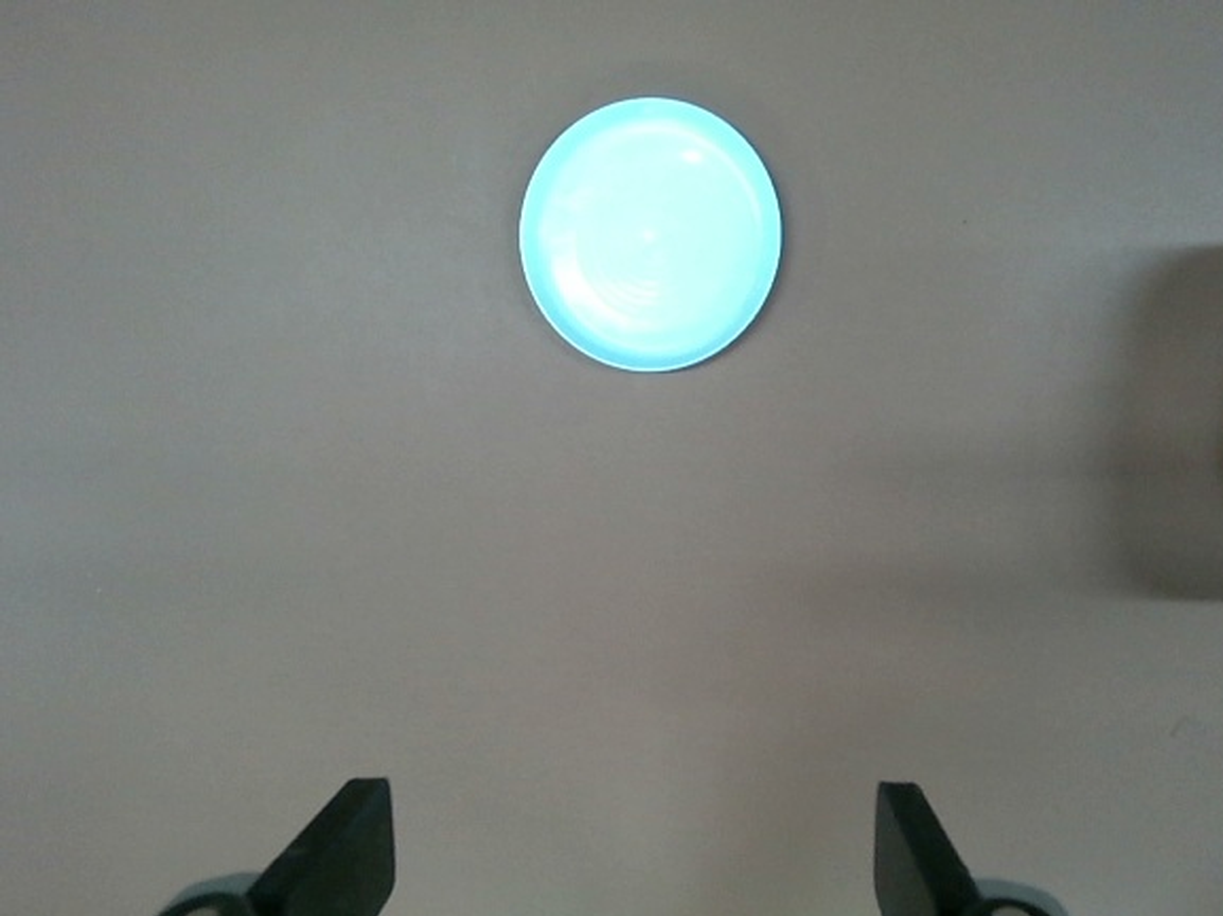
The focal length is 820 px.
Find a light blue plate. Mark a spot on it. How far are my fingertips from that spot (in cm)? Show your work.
Where the fingertips would meet: pixel (633, 828), depth ≈ 16.4 cm
Light blue plate: pixel (651, 217), depth ≈ 58.8 cm
Ahead = object depth - fingertip depth = 58.8 - 16.4 = 42.4 cm
Right of the fingertips ≈ -1.3 cm
Down from the fingertips ≈ -27.8 cm
Total distance = √(ahead² + right² + down²) = √(42.4² + (-1.3)² + (-27.8)²) = 50.7 cm
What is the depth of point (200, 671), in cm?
68.9
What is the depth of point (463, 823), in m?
0.699
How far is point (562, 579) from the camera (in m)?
0.651
